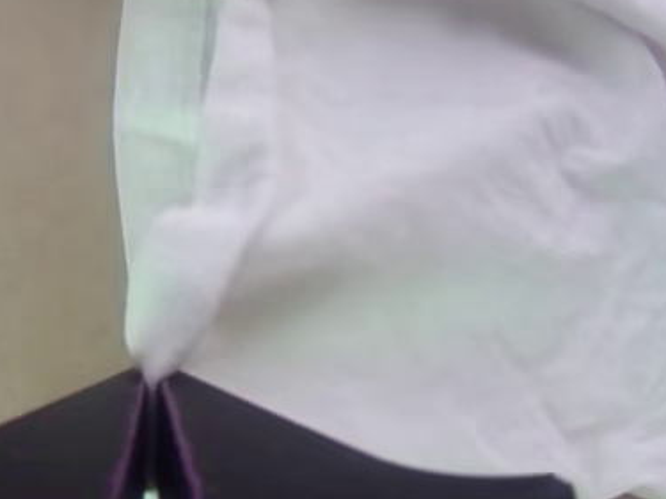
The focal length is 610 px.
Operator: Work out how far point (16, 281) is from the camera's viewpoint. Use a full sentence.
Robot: Along the camera's viewing axis, point (16, 281) is 7 in out.
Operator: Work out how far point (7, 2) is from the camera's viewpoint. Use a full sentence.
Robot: Along the camera's viewing axis, point (7, 2) is 7 in out.
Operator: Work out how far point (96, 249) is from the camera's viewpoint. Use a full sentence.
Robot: Along the camera's viewing axis, point (96, 249) is 7 in out.
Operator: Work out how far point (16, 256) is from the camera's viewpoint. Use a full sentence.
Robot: Along the camera's viewing axis, point (16, 256) is 7 in out.
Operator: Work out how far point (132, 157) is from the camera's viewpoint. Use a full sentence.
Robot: Along the camera's viewing axis, point (132, 157) is 7 in out.
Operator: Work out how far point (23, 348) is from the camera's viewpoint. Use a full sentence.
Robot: Along the camera's viewing axis, point (23, 348) is 7 in out.
